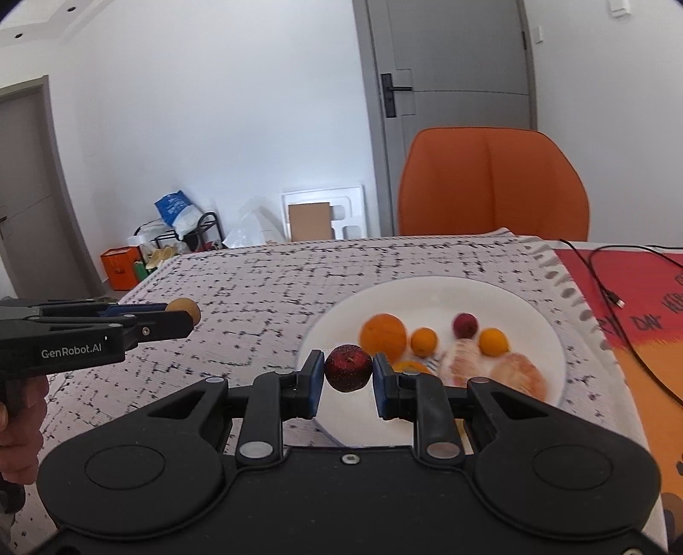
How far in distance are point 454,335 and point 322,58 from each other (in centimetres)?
161.6

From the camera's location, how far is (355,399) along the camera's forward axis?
0.234m

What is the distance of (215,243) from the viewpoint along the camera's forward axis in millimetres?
1917

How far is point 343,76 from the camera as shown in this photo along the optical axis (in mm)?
1381

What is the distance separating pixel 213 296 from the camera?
0.413 m

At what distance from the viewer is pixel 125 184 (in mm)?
1845

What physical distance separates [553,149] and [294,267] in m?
0.669

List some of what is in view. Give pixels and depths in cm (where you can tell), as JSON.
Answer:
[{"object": "cable", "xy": [606, 290]}, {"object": "red mat", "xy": [640, 308]}, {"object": "dark red fruit", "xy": [348, 368], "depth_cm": 11.9}, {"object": "plate", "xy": [512, 317], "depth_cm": 25.5}]

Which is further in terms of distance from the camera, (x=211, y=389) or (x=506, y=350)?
(x=506, y=350)

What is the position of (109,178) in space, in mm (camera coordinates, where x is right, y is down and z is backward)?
(-1848, -793, -1828)

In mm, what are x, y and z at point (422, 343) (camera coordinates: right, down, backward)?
(59, 51, -255)

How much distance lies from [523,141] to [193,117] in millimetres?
1782

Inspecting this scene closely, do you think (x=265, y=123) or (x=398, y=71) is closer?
(x=398, y=71)

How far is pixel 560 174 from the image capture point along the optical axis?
0.606 m

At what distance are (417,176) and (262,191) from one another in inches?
52.63

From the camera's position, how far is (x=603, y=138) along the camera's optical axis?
0.768 m

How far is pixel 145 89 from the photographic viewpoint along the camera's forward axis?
1.478 meters
